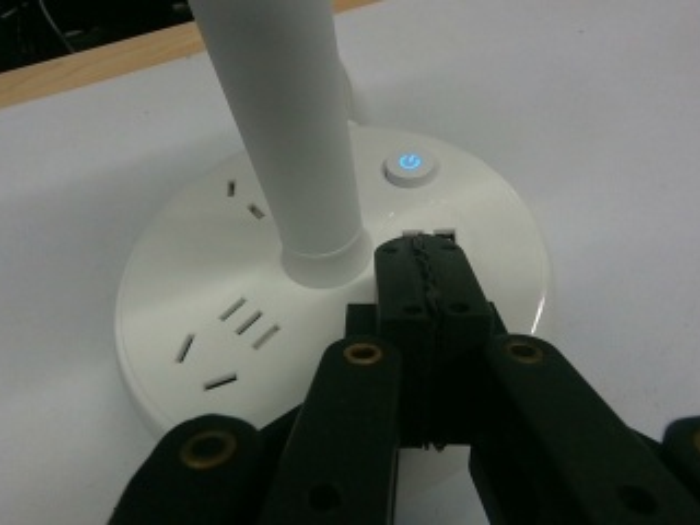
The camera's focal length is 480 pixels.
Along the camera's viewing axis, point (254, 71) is 8 centimeters out.
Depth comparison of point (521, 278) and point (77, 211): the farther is point (77, 211).
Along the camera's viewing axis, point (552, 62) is 23 centimeters out.
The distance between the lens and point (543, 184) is 18 centimeters.
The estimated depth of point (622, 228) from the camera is 16 centimeters.
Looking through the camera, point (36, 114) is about 25 centimeters away.
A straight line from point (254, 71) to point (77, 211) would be 16 centimeters long.
